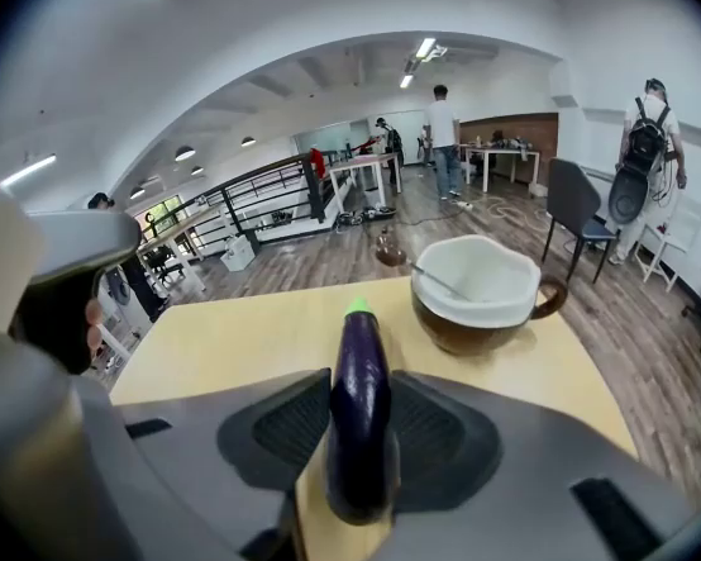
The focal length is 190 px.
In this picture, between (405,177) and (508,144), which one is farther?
(405,177)

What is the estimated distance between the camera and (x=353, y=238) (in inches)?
84.64

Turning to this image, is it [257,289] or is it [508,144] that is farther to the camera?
[508,144]

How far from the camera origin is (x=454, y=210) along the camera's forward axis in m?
2.304

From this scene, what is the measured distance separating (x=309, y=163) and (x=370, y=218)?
1055mm

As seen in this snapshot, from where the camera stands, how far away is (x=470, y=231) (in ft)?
5.886

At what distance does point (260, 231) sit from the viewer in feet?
9.840

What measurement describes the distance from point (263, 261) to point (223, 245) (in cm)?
137.5

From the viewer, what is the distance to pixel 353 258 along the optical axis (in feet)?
5.913

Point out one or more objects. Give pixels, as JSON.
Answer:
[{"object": "spoon", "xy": [438, 283]}, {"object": "eggplant", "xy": [361, 400]}, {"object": "cup", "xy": [481, 286]}, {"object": "tabletop", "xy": [209, 343]}]

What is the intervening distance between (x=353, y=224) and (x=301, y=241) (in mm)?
723

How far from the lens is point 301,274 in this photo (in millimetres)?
1810

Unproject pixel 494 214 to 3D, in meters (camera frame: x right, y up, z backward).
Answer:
(1.849, 0.855, -2.013)

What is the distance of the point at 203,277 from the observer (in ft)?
8.002

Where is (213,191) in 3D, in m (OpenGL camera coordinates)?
(-2.012, 1.269, -2.321)

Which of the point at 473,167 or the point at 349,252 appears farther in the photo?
the point at 473,167

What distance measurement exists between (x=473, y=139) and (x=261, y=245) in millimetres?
5994

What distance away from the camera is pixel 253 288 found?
1846 millimetres
